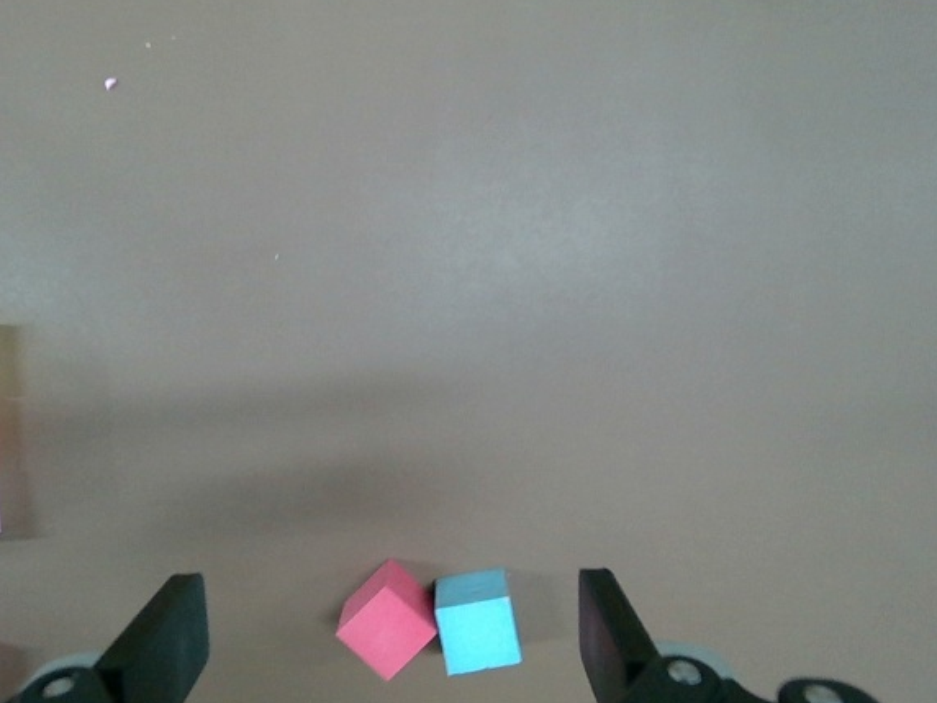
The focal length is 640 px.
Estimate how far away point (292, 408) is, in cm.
56.1
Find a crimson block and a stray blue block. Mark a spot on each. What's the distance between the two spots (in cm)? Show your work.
Crimson block: at (387, 625), depth ~ 51.7 cm
Stray blue block: at (474, 603), depth ~ 52.2 cm
Difference in the image plane ~ 7.3 cm
Depth difference = 52.2 - 51.7 = 0.5 cm
Straight-line distance = sqrt(difference in the image plane**2 + depth difference**2) = sqrt(7.3**2 + 0.5**2) = 7.3 cm
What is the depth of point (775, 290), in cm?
55.6
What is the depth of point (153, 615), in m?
0.13
